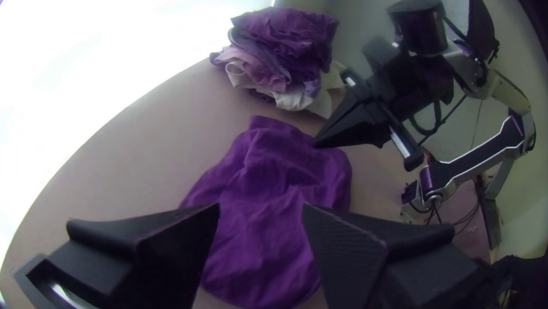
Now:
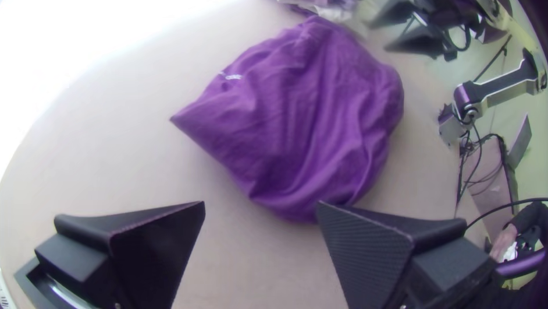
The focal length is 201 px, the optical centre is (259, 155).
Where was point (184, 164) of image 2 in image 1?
hidden
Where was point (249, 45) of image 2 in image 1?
[202, 161]
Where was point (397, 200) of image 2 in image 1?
hidden
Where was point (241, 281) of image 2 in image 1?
out of view
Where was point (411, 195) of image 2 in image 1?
hidden
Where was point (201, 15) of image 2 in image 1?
[158, 114]
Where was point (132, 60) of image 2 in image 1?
[99, 176]
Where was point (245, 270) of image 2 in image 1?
out of view
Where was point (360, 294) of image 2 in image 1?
on the gripper
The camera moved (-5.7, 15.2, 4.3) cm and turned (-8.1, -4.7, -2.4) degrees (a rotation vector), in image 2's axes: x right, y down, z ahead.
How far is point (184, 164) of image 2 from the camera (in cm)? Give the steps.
Match in image 1: hidden, so can't triangulate
Depth by eye ≈ 21.8 cm
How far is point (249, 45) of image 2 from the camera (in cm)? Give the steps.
Match in image 1: (202, 161)
Lens distortion: too large to triangulate
Depth by eye ≈ 31.8 cm
